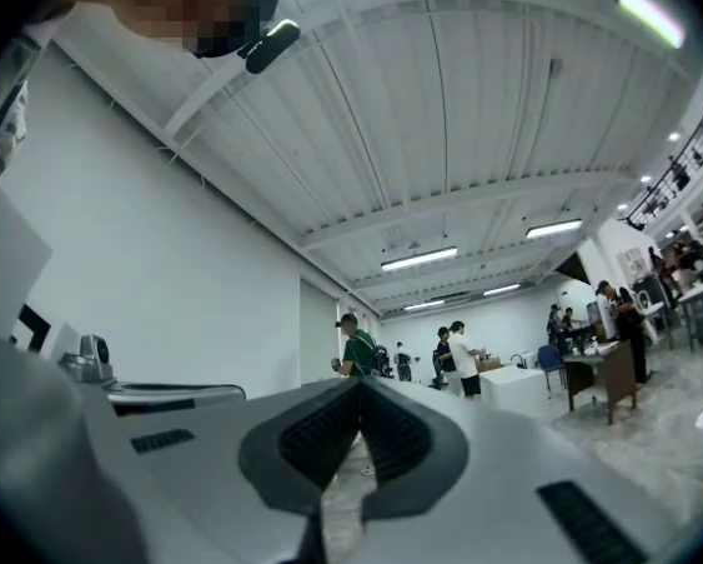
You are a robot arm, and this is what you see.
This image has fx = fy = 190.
[request] Guess how far the spot at (448,150) is from the lens. (in meters)
[reply] About 1.46 metres.
[request] Work out how far the spot at (296,299) is from the camera's viewpoint. (in meters)
[reply] The camera is 2.47 metres from the spot at (296,299).
[request] Quick check: how far is the spot at (296,299) from the spot at (448,150), in meters?
[reply] About 2.45 metres.
